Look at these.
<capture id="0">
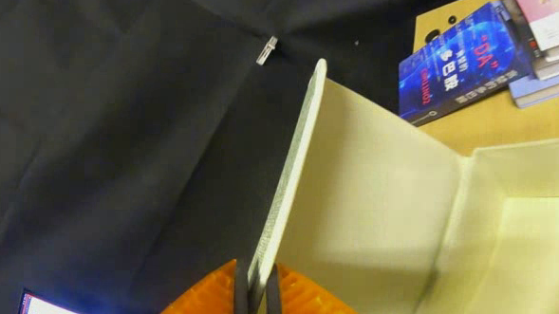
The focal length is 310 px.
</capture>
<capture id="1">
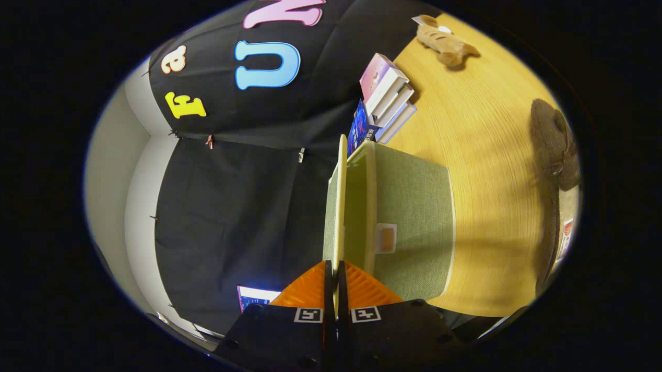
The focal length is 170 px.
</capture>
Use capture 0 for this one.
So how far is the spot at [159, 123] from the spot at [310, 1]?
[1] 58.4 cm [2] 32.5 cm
1

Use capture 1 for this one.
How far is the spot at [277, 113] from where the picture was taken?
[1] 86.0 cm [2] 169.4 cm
1

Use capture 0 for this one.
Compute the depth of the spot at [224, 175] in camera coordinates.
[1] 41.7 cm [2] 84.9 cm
2

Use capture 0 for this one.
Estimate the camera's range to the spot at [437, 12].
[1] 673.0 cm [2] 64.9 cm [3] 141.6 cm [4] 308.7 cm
2

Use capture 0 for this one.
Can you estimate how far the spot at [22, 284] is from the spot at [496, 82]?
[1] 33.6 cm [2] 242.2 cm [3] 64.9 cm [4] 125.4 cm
4

